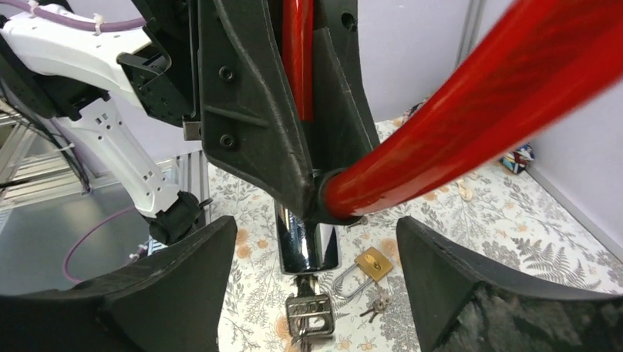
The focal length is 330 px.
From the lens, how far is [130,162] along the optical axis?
1.644 feet

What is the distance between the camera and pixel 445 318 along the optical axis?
0.091 metres

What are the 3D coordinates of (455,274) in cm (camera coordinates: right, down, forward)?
(3.7, 2.6, 8.5)

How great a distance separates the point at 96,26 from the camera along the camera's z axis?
0.314 meters

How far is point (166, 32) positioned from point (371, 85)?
0.717 metres

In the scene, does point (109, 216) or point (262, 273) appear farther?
point (109, 216)

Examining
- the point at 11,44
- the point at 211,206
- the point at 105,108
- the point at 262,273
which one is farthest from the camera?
the point at 211,206

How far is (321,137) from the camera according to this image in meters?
0.134

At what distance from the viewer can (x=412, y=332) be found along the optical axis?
519mm

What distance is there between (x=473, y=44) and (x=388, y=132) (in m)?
0.312

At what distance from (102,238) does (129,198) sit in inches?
4.45

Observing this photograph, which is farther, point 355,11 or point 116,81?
point 116,81

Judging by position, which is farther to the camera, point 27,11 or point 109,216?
point 109,216

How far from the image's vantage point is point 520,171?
730 mm

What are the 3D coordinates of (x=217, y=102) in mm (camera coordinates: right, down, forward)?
(-40, -31, 142)

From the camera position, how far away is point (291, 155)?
10.4cm

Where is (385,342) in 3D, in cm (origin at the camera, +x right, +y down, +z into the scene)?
(11.7, 26.1, 51.3)

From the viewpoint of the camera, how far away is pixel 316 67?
0.436ft

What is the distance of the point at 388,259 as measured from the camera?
604 mm

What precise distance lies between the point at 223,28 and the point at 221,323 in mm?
547

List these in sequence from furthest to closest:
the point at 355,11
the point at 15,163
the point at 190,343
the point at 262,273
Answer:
the point at 15,163 → the point at 262,273 → the point at 355,11 → the point at 190,343

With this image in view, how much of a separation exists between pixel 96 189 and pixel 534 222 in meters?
0.984

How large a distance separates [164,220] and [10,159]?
728mm
